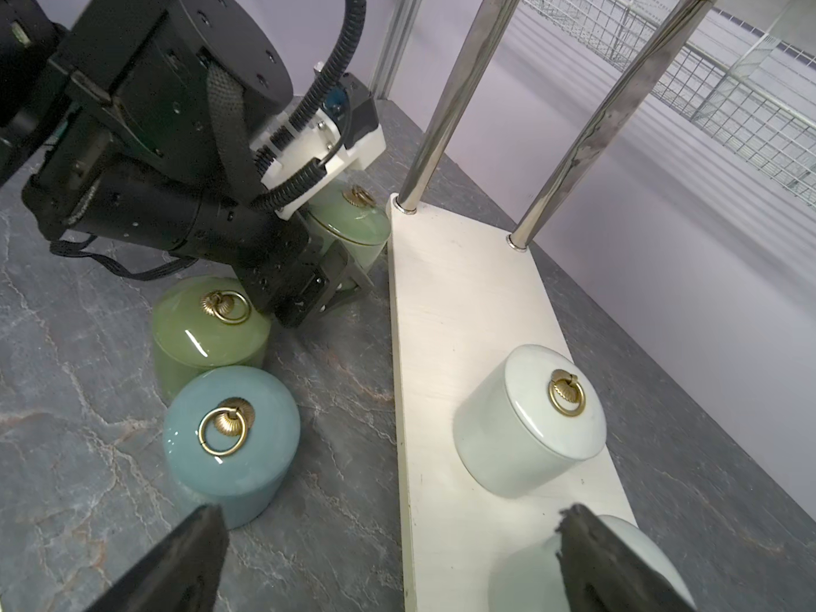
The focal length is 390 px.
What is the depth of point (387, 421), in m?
0.359
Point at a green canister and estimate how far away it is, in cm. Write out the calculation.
Location: (212, 331)
Endpoints: (185, 279), (219, 366)
Span in pixels = sqrt((219 - 185)^2 + (366 - 279)^2) = 93 px
Actual span ≈ 5.9 cm
Depth = focal length * actual span / span in pixels = 390 * 5.9 / 93 = 24.7 cm
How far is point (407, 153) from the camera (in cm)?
69.8
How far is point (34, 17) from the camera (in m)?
0.150
